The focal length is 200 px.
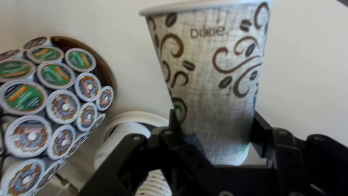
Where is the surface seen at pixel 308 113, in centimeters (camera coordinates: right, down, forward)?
(25.7, 2.9, 38.4)

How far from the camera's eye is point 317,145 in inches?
4.32

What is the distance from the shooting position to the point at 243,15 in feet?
0.326

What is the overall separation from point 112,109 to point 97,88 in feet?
0.423

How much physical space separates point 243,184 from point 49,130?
24.8cm

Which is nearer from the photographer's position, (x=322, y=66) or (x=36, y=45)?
(x=36, y=45)

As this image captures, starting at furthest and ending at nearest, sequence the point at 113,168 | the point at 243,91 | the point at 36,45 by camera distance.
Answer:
the point at 36,45 > the point at 243,91 > the point at 113,168

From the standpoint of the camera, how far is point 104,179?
0.085m

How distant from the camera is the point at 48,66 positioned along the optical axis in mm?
271

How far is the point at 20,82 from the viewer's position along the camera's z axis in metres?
0.235

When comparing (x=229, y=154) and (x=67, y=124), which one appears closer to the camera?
(x=229, y=154)

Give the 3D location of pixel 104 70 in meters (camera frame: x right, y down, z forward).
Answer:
(-0.130, -0.051, 0.369)

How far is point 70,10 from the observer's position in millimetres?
363

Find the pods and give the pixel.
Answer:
(64, 107)

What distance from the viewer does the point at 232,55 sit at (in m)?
0.108

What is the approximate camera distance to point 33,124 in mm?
232

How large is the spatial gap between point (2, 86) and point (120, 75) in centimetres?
21.2

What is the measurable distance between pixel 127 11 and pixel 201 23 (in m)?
0.287

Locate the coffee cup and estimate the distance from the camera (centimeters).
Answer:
(215, 68), 11.1 centimeters
